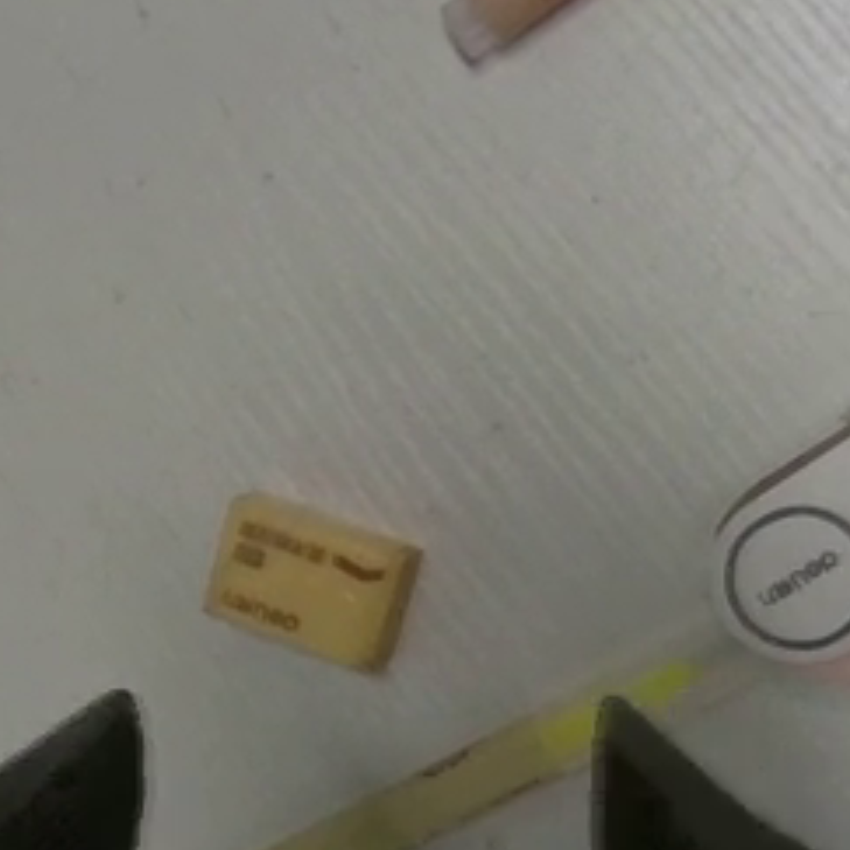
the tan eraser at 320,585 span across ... 2.4 centimeters
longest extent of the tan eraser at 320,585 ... 3.4 centimeters
